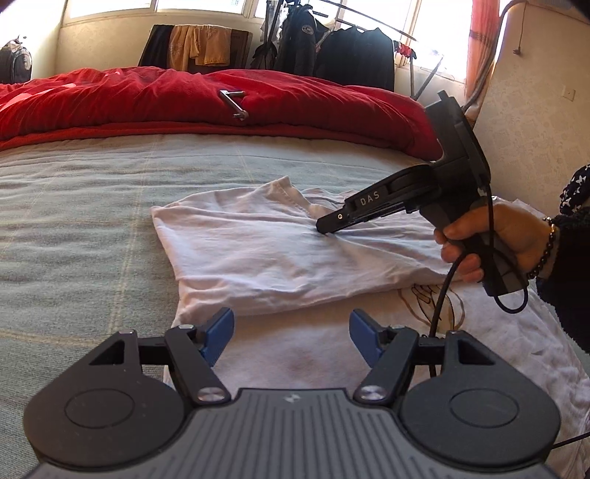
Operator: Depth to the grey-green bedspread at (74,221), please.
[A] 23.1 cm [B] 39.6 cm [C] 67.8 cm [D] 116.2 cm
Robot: [A] 23.1 cm
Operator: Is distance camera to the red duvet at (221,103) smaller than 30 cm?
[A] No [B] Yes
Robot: [A] No
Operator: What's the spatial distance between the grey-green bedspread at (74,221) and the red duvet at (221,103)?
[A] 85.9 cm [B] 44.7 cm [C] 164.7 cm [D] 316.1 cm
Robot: [B] 44.7 cm
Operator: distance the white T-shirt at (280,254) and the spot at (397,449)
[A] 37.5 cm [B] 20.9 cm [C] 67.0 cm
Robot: [B] 20.9 cm
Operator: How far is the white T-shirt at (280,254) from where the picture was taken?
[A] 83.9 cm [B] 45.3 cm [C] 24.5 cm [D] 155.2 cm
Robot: [C] 24.5 cm
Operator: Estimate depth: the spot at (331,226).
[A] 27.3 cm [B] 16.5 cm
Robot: [A] 27.3 cm
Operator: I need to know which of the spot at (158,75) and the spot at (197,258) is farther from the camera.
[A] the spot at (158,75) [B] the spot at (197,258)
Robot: [A] the spot at (158,75)
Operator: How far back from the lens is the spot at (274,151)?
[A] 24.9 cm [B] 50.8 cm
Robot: [B] 50.8 cm
